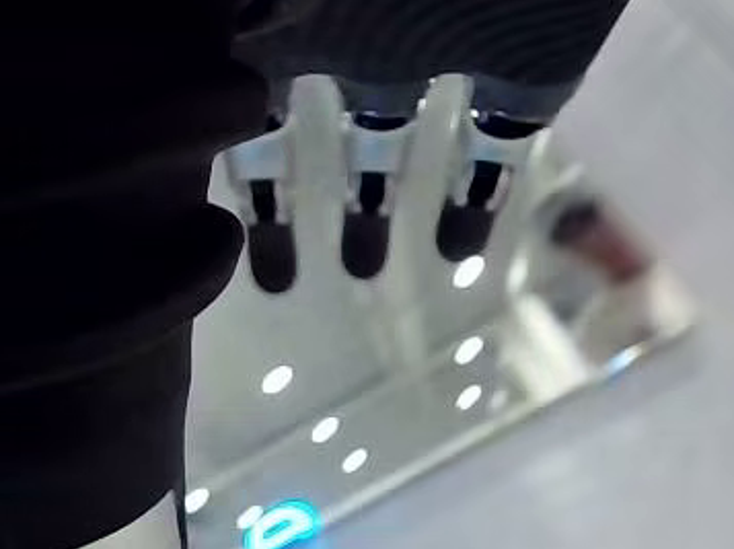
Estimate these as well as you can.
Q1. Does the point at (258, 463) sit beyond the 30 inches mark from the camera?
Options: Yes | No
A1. No

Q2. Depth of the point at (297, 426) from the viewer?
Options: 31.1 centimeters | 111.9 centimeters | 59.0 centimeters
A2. 59.0 centimeters

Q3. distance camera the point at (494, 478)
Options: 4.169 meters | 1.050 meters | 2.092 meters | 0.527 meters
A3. 0.527 meters

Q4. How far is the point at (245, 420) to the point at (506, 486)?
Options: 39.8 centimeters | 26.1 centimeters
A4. 26.1 centimeters

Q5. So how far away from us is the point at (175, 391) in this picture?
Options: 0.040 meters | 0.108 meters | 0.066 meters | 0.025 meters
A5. 0.066 meters

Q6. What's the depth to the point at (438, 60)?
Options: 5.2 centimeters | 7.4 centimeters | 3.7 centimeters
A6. 7.4 centimeters

